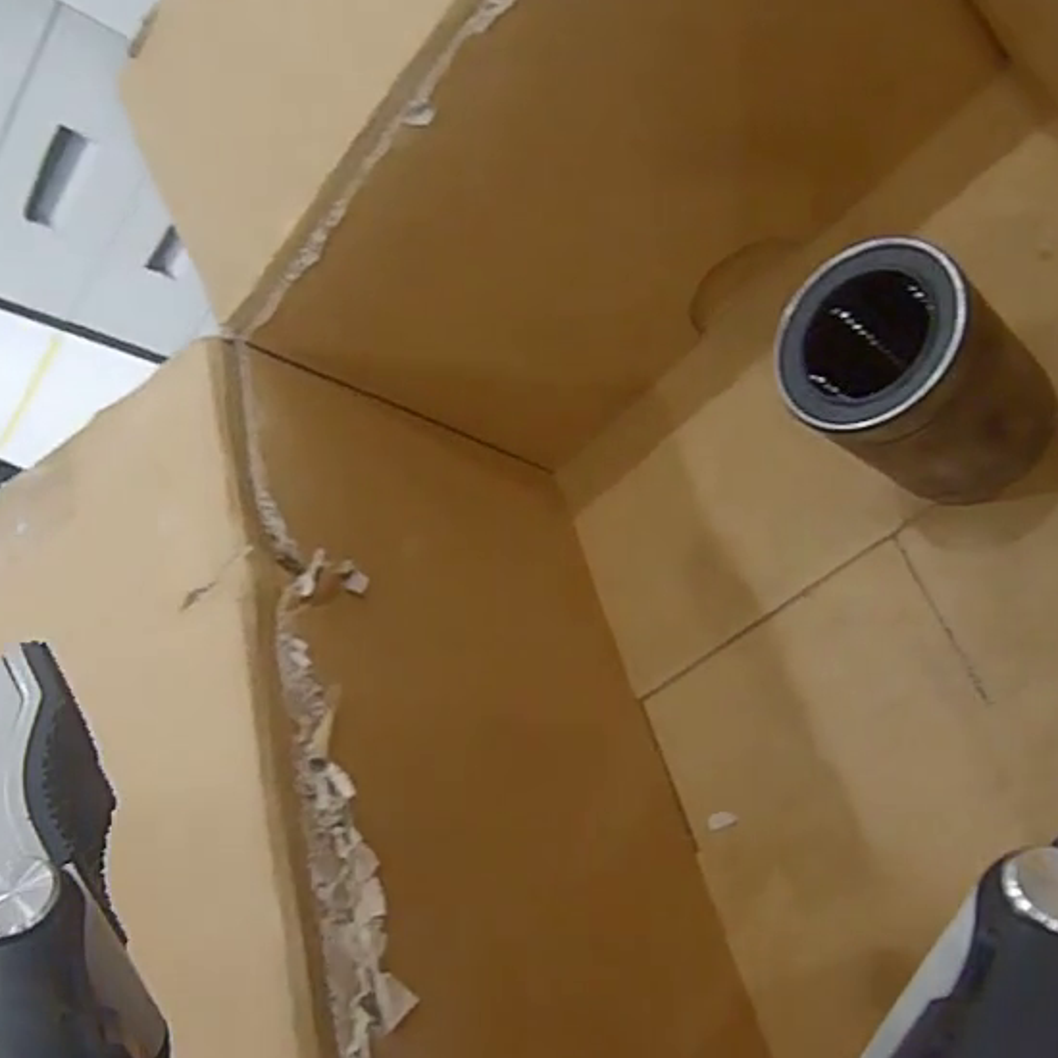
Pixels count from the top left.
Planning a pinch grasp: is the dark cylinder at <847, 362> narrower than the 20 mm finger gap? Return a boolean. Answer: false
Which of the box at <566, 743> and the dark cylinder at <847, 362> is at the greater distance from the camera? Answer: the box
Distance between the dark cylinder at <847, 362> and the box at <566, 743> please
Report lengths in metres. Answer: ~0.146 m
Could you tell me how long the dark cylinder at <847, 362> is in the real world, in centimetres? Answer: ~8.0 cm
